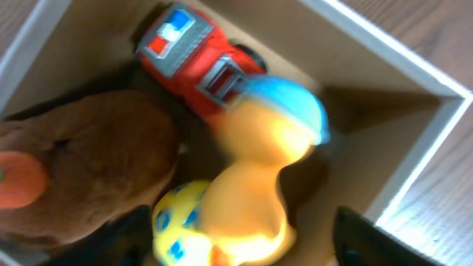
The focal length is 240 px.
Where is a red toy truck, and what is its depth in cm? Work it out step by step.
Pixel: (199, 66)
Edges: (172, 92), (222, 32)
Span in pixels = √((222 − 172)² + (92 − 32)²) = 78 px
Actual span ≈ 5.1 cm
Distance = focal length × actual span / span in pixels = 240 × 5.1 / 78 = 15.7 cm
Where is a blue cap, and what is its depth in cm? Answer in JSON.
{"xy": [279, 92], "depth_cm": 12.0}
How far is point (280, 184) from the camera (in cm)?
20.7
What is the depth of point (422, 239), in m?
0.206
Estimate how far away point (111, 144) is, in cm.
13.6
